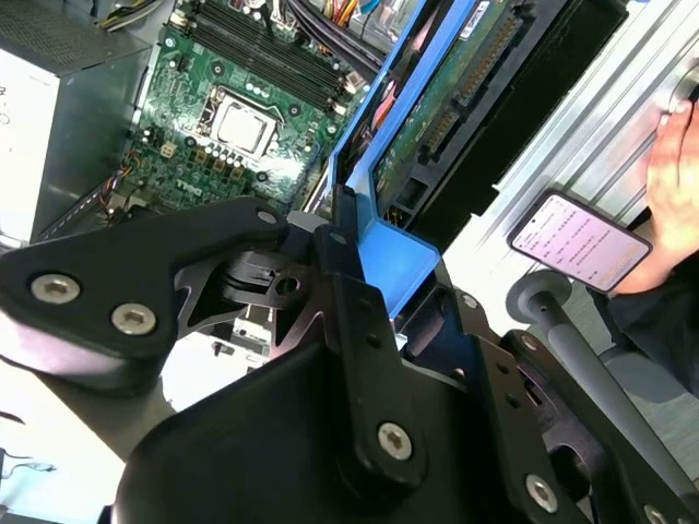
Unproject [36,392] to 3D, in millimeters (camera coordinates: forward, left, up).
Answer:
(62, 45, -19)

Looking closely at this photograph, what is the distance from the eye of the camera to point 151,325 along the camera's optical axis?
6.7 cm

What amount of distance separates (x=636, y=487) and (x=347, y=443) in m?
0.061

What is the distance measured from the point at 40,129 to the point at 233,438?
11.45 inches

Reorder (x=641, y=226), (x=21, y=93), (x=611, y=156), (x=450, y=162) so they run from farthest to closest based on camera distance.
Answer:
(x=641, y=226)
(x=611, y=156)
(x=21, y=93)
(x=450, y=162)

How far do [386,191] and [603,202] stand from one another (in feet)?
1.429

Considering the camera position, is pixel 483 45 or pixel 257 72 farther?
pixel 257 72

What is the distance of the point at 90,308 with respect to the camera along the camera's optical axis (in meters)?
0.065

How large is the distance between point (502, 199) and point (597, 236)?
121 millimetres

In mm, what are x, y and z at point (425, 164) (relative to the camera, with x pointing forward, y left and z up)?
(122, -22, 27)

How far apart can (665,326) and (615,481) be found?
62.0 centimetres

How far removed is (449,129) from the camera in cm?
11.8

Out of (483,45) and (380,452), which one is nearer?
(380,452)

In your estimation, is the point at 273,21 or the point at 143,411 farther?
the point at 273,21

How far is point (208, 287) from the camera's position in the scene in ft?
0.337

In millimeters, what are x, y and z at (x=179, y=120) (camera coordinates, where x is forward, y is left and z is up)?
(403, 159, 131)

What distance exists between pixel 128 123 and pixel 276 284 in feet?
1.247

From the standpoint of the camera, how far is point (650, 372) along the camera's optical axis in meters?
0.763

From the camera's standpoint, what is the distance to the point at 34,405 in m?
0.063

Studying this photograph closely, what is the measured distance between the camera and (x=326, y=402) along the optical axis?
74 mm

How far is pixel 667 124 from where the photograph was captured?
16.41 inches

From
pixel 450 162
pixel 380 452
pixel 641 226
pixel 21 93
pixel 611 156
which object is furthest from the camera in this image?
pixel 641 226

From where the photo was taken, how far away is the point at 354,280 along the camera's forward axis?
9.8 cm
